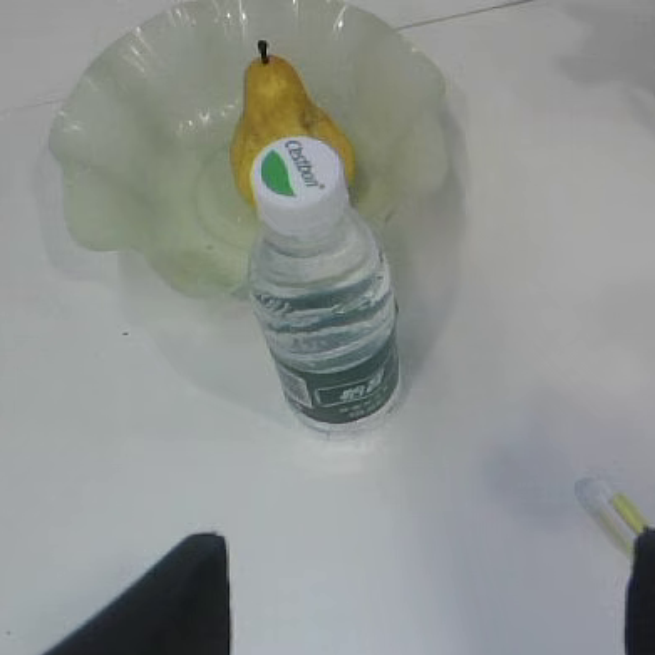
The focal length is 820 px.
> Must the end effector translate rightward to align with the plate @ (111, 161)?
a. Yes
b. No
b
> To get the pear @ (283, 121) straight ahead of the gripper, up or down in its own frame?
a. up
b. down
a
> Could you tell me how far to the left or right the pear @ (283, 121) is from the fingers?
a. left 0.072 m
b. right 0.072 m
a
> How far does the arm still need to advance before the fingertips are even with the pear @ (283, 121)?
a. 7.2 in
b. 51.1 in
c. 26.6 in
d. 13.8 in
d
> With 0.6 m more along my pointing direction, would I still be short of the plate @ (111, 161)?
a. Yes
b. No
b
